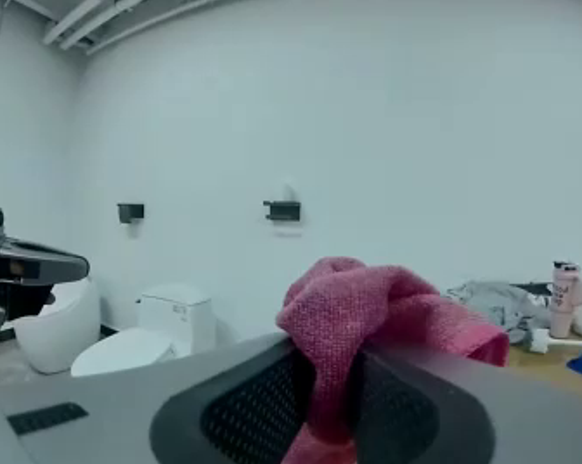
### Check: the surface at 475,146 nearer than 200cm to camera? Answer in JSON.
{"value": true}

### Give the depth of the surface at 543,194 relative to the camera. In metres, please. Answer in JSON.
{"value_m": 0.874}

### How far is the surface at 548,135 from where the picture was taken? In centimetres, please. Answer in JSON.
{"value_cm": 83.1}

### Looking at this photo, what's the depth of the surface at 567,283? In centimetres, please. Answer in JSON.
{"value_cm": 55.2}

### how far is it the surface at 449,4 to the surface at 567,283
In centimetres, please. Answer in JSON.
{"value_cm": 145.1}

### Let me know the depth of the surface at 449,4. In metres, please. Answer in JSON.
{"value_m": 0.928}

